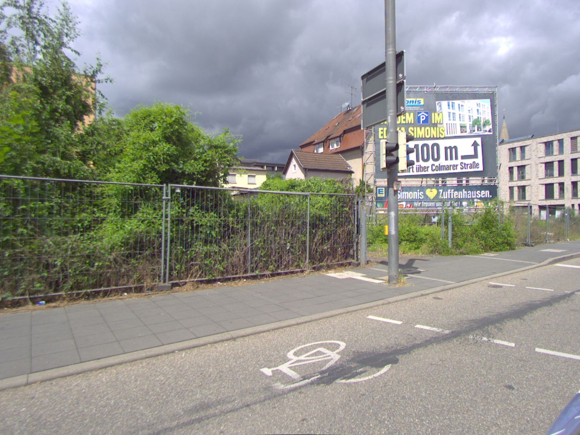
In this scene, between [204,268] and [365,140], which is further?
[365,140]

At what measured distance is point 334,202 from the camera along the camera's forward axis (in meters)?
9.71

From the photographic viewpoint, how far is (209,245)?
749cm

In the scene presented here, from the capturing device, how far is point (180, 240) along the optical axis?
738 centimetres

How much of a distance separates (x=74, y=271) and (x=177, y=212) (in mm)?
2122

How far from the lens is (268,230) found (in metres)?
8.45

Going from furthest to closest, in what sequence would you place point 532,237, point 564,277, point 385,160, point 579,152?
point 579,152
point 532,237
point 564,277
point 385,160

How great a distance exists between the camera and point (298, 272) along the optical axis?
8735 millimetres

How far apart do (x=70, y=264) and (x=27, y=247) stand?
67 cm

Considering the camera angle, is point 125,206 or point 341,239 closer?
point 125,206

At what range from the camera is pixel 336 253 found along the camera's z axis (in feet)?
32.4

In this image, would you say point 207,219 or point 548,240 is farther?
point 548,240

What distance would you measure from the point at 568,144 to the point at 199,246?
6581 cm

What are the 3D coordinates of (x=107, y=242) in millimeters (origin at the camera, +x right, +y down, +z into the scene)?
(-3367, 438, 6766)

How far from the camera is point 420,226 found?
51.0 feet

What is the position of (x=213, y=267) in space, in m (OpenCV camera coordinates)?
(-1.59, 1.00, 7.55)

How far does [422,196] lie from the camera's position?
56.0 feet

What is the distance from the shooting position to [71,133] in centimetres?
784

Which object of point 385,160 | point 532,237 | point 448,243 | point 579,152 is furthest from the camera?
point 579,152

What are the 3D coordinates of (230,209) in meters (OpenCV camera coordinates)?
(-1.39, -0.19, 8.43)

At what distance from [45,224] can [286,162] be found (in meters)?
24.7

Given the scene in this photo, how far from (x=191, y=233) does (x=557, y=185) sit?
6561 centimetres

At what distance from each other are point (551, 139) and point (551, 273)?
60.8 metres
